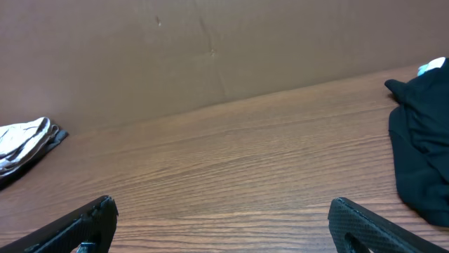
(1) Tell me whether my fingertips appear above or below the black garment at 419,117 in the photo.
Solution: below
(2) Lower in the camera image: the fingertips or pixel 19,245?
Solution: pixel 19,245
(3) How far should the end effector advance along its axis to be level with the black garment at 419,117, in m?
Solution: 0.256
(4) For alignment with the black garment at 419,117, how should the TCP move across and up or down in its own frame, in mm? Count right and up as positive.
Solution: +307, -63
